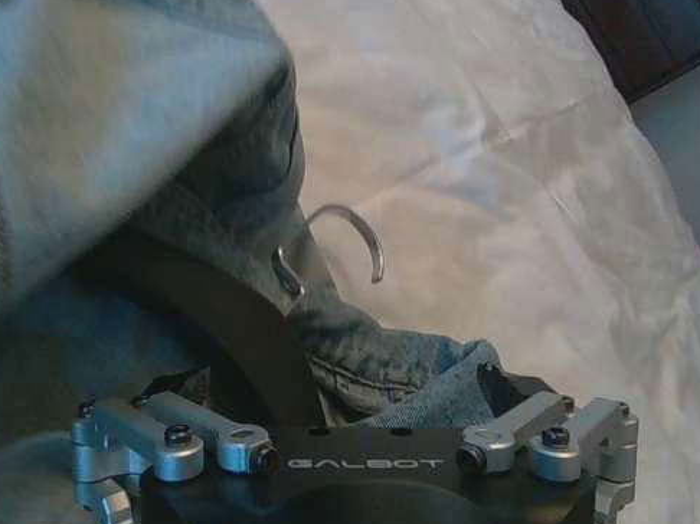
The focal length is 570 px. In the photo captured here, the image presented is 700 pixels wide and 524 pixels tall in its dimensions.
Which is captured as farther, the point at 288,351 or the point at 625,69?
the point at 625,69

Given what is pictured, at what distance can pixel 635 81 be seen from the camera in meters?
3.42

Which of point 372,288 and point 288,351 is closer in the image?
point 288,351

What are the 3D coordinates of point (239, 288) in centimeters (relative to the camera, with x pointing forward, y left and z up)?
(25.3, 5.0, -1.2)

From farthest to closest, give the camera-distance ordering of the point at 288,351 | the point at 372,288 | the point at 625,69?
the point at 625,69 → the point at 372,288 → the point at 288,351

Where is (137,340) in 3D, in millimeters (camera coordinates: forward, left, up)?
(231, 89, -33)

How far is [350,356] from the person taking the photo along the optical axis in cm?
31.1

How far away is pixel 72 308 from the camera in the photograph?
0.22 m

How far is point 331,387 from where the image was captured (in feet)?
1.01

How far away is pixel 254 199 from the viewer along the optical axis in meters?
0.26

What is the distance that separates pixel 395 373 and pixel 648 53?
3.69 m

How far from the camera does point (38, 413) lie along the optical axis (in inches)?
8.01

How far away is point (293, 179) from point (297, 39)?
0.682ft

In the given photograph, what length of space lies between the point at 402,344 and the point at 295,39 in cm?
24.5

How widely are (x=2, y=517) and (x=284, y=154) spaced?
168 millimetres

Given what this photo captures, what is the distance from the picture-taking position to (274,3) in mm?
418

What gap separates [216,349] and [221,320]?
1.2 cm

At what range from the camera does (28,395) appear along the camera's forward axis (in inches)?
7.96

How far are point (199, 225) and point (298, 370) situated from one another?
81 millimetres

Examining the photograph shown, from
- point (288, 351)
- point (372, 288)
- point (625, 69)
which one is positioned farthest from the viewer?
point (625, 69)

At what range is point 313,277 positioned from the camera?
29.8 centimetres

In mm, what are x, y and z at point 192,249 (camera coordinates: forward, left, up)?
(244, 69, 5)

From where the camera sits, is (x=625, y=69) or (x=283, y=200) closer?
(x=283, y=200)
